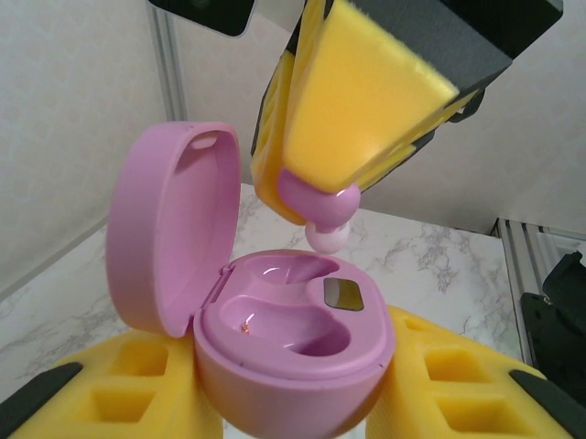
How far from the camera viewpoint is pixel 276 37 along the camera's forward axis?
2.219 ft

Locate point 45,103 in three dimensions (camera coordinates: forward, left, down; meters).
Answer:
(0.542, 0.378, -0.177)

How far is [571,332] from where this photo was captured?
1.390 ft

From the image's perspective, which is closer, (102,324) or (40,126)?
(102,324)

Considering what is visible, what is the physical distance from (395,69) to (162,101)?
0.82m

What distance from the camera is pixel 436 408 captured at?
0.168 feet

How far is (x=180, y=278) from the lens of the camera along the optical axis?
3.16 inches

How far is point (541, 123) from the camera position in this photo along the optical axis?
1.949ft

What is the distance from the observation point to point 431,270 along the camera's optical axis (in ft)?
1.92

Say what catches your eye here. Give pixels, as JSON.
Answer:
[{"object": "charging case", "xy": [294, 353]}]

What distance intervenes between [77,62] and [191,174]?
64.2cm

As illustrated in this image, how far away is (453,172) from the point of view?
69.2 cm

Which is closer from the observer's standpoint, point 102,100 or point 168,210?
point 168,210

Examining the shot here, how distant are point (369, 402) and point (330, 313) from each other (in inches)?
0.68

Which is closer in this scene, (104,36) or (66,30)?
(66,30)

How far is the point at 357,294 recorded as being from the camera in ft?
0.26

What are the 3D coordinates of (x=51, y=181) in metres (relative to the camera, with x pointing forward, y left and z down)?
(0.585, 0.396, -0.062)
